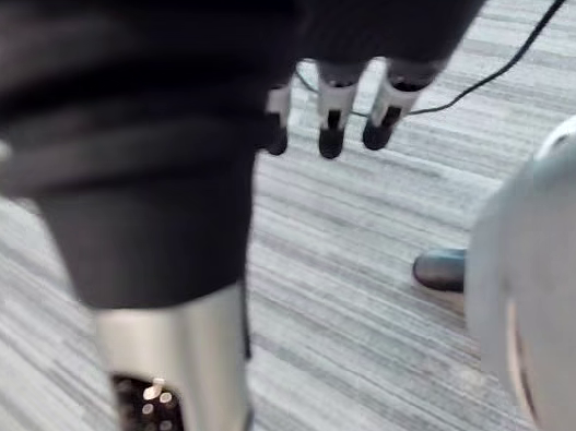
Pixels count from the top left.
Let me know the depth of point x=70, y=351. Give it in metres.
0.672 m

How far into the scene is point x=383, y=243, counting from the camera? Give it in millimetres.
563 mm

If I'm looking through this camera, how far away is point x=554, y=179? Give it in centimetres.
16.3 cm

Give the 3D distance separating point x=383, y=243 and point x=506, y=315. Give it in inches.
14.4 in

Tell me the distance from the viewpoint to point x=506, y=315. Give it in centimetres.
19.8 cm

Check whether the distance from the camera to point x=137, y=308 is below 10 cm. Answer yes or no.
yes

